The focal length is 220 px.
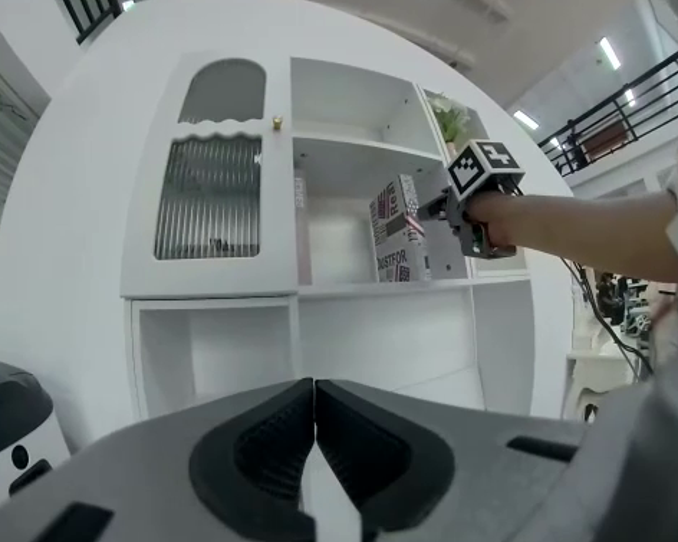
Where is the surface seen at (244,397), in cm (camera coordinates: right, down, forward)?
(-3.8, 5.4, 7.8)

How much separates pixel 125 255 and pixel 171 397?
0.976 feet

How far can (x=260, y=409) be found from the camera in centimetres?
7.0

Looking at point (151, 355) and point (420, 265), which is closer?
point (151, 355)

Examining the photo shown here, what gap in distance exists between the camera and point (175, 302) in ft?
0.918

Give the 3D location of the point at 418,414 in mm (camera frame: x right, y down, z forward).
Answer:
(31, 52, 70)

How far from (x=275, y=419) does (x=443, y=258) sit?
1.843ft

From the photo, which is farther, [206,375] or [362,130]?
[362,130]

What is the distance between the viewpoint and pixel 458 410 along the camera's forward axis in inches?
2.72

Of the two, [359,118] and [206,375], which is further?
[359,118]

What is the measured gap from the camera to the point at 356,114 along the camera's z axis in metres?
0.676

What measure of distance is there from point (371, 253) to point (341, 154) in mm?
304

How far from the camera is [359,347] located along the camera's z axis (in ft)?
1.994

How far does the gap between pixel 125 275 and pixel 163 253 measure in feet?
0.243

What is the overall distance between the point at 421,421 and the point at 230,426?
6.5 cm

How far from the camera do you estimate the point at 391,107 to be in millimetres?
651

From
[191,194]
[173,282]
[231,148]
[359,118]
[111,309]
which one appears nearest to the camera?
[173,282]

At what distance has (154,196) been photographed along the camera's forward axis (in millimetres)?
283

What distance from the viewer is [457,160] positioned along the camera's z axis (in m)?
0.283

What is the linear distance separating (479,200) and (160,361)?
593mm

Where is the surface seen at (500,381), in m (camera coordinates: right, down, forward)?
(0.570, 0.373, 0.626)

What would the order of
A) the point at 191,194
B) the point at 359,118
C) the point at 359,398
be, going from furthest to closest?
the point at 359,118 → the point at 191,194 → the point at 359,398

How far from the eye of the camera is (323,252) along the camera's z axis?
2.026 feet
